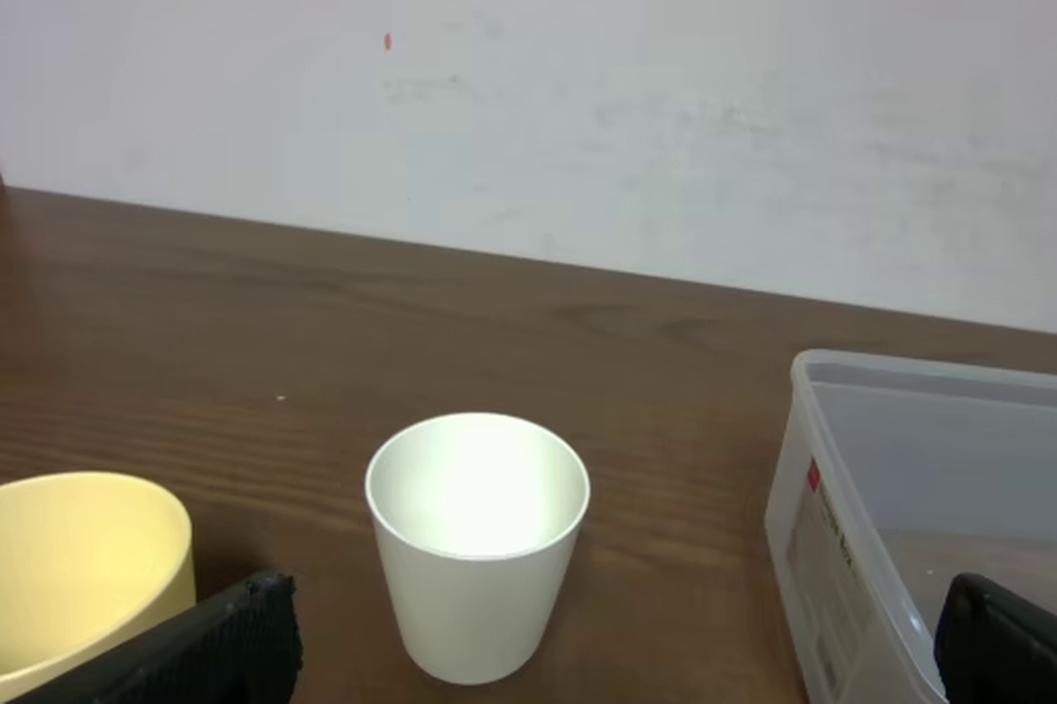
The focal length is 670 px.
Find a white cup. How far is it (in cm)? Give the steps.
Position in the image: (477, 486)
Opposite edges: (460, 414), (519, 665)
Size in the image = √((519 − 460)² + (665 − 414)²) = 258 px
True size ≈ 9.9 cm
Depth = focal length × true size ÷ size in the image = 670 × 9.9 ÷ 258 = 25.7 cm
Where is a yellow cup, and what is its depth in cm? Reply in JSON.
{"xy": [65, 544], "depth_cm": 21.8}
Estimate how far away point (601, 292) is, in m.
0.569
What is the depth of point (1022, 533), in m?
0.373
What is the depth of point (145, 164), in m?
0.577
